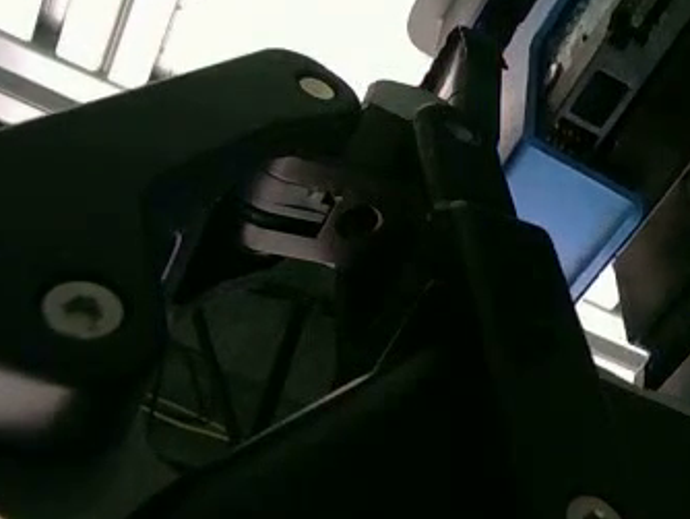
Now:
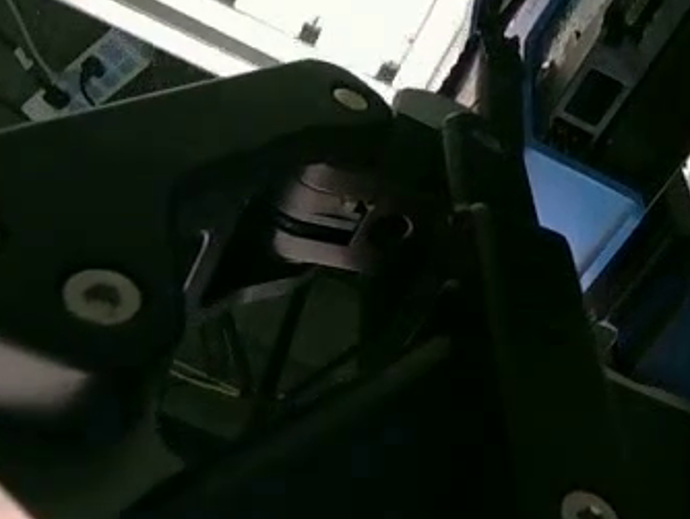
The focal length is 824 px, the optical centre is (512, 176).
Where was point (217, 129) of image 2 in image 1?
on the gripper
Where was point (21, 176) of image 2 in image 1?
on the gripper
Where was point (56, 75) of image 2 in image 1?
hidden
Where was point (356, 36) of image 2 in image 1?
hidden
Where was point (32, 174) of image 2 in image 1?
on the gripper
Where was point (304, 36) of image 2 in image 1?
hidden
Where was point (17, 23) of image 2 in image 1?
out of view
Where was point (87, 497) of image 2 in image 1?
on the gripper
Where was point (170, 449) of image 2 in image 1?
on the gripper
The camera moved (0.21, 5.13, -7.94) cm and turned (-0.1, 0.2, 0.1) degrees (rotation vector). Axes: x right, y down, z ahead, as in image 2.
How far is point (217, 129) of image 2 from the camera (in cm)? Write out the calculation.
In image 1: it moves with the camera, so can't triangulate
Estimated depth ≈ 9.0 cm
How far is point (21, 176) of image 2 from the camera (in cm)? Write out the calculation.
In image 1: it moves with the camera, so can't triangulate
Estimated depth ≈ 7.2 cm
